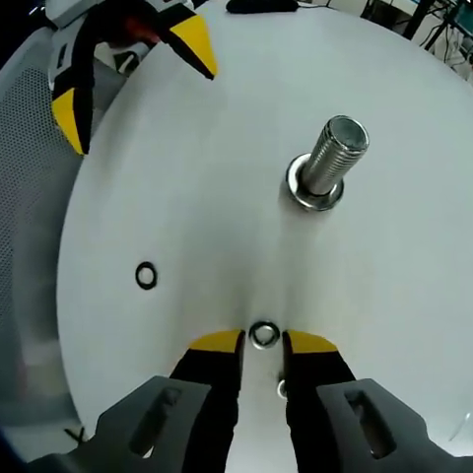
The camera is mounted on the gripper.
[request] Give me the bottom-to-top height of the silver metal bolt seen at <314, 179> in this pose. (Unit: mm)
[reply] approximately 68 mm
